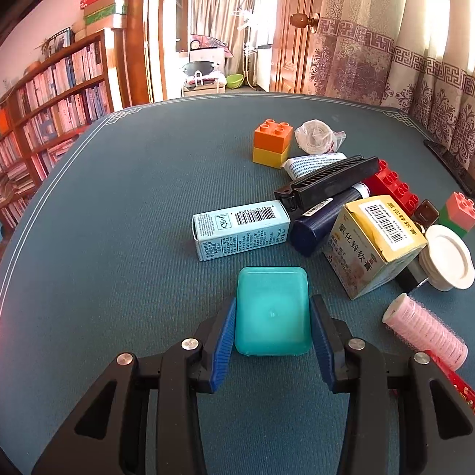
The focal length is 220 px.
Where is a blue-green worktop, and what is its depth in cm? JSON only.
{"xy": [128, 219], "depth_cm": 17.3}
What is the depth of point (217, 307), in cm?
13.5
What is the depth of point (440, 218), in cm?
20.5
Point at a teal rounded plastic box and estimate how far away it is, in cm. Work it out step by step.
Position in the image: (273, 318)
Edge pixels: (272, 266), (272, 356)
Size in the image = 356 - 266 = 90 px
Physical size: about 4.9 cm
Depth = focal length * physical size / size in the image = 220 * 4.9 / 90 = 12.0 cm
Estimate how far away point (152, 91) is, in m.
0.954
